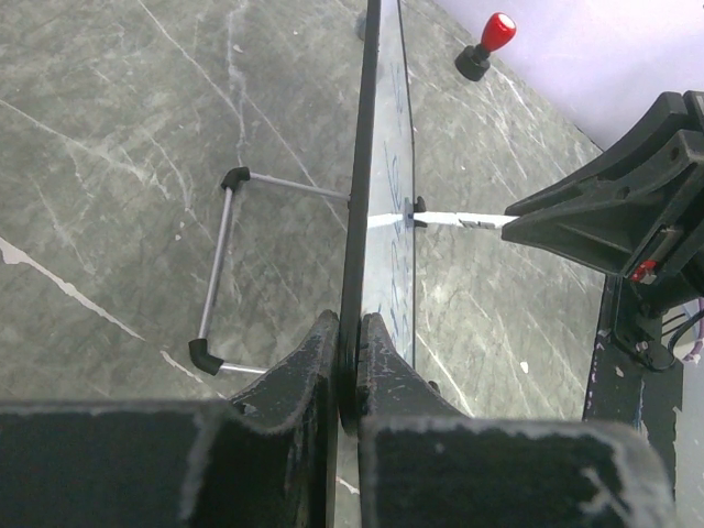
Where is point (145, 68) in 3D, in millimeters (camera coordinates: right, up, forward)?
(-162, 154, 380)

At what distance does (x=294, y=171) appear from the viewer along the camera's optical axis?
1.310ft

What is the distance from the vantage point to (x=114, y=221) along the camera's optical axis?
0.314 metres

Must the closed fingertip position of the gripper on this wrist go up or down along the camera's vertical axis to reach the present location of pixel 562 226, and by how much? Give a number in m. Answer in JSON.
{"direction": "up", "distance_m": 0.042}

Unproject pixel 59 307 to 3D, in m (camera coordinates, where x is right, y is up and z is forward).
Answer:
(-0.167, -0.025, 0.277)

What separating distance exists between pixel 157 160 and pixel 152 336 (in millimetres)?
132

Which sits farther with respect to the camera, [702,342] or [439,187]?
[702,342]

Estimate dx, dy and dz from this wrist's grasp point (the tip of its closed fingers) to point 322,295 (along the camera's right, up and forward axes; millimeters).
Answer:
(-22, -5, 209)

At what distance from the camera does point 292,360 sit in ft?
0.341

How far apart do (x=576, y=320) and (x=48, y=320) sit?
45.1 cm

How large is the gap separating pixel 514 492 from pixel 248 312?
12.06 inches

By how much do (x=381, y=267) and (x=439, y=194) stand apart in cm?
31.1

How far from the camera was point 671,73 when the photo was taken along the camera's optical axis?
2.063 ft

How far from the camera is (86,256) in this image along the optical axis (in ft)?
0.972

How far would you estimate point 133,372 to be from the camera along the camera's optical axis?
278 mm

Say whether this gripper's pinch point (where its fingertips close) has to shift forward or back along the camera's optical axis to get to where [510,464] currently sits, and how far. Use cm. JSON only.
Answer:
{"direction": "back", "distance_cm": 11.8}

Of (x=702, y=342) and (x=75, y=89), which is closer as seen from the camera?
(x=75, y=89)

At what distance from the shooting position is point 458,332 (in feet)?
1.309

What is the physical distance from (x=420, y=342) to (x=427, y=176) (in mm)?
179

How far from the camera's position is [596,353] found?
0.464m

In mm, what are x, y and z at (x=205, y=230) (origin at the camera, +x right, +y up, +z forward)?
(-103, 24, 339)

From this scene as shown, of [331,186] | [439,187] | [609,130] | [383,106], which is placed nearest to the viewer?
[383,106]

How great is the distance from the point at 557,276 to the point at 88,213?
430 mm

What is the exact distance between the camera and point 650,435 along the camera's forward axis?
1.445ft

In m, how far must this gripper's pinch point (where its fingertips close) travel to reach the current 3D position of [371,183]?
0.048

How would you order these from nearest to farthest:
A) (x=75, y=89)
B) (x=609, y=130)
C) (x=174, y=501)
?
(x=174, y=501) → (x=75, y=89) → (x=609, y=130)

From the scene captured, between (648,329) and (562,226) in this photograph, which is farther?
(648,329)
